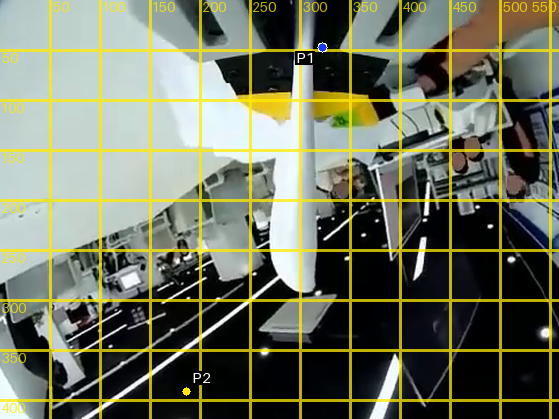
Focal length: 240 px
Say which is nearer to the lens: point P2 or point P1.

point P1

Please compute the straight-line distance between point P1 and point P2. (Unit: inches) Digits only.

156.1

